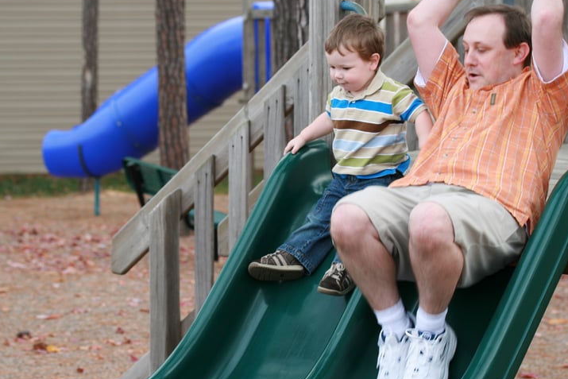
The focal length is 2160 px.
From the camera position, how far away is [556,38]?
6912 millimetres

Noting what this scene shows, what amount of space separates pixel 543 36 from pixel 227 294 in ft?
6.58

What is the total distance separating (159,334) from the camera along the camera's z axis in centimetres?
996

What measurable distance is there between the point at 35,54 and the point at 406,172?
28432 mm

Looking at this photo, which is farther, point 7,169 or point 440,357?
point 7,169

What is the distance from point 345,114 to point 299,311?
77 centimetres

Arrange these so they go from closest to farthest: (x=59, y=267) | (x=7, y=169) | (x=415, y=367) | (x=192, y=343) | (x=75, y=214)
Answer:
(x=415, y=367), (x=192, y=343), (x=59, y=267), (x=75, y=214), (x=7, y=169)

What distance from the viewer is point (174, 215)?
987 centimetres

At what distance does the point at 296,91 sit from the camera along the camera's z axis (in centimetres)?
955

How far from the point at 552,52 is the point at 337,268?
1.40 meters

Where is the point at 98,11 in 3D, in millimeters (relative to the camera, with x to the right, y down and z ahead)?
(-2706, -2590, 31396)

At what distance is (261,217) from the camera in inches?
342

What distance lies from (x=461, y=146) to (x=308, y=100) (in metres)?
2.30

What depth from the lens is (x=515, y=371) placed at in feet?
21.1

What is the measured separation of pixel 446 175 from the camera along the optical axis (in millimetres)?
7122

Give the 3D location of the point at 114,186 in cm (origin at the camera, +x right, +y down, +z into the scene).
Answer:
(-264, -5, 3369)

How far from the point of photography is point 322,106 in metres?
9.06

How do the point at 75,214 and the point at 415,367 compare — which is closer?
the point at 415,367

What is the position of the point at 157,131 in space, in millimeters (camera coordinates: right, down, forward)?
(-1681, -772, 28706)

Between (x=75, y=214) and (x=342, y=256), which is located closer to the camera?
(x=342, y=256)

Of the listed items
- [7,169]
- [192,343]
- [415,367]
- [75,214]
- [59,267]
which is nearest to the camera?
[415,367]

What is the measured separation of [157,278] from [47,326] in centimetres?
589

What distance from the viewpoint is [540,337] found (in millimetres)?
14978
